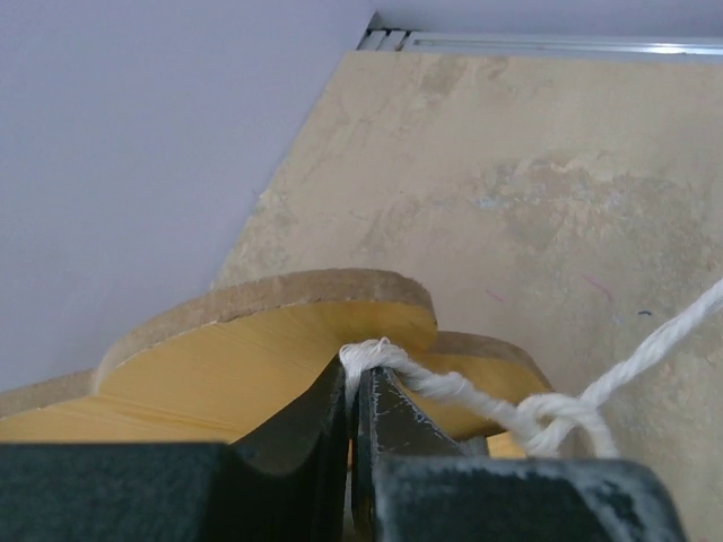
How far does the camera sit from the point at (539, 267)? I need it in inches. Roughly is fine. ~14 in
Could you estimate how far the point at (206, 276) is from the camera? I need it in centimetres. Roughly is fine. ~53 cm
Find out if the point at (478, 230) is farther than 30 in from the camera nope
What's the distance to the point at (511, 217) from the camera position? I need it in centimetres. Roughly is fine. ~38 cm
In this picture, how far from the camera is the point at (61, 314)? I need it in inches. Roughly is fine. ~17 in
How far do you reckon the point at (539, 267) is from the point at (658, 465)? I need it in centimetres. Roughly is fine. ~15 cm
